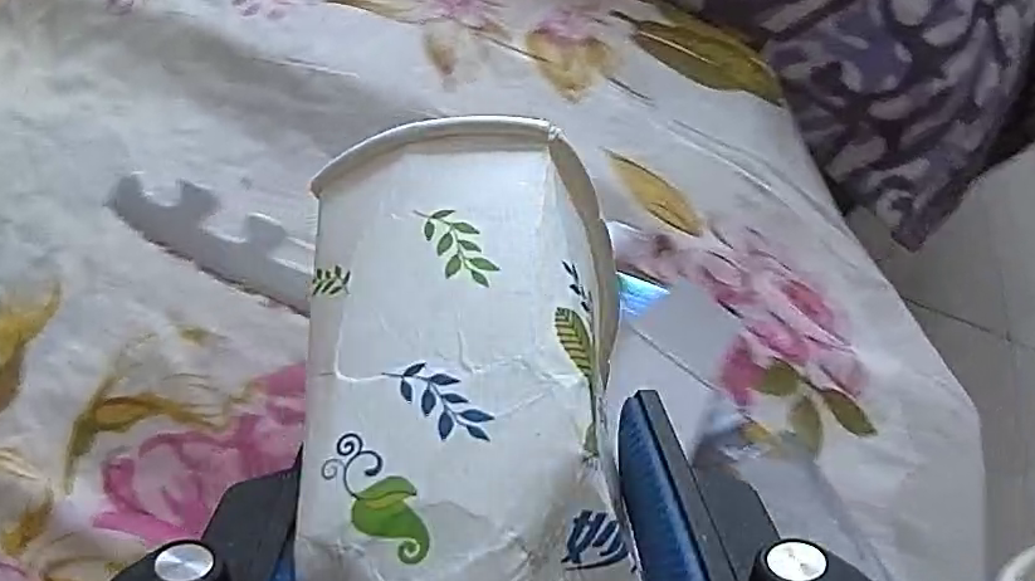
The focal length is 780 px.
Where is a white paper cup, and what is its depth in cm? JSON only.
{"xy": [468, 577], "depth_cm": 7.7}
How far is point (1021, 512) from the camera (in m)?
0.577
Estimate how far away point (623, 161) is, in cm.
34.8
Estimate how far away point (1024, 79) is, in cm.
49.7
